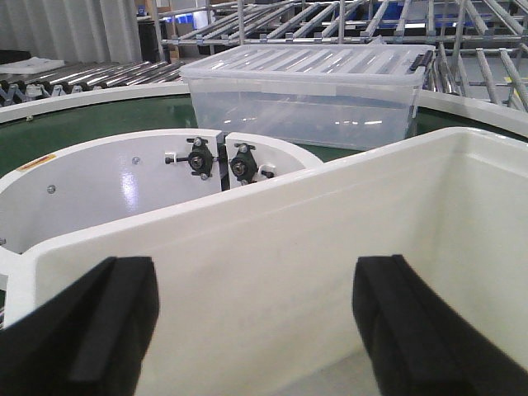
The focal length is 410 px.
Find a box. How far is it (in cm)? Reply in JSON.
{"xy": [347, 96], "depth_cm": 87.3}
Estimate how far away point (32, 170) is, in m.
0.840
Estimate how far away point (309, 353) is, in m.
0.392
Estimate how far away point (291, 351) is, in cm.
37.7
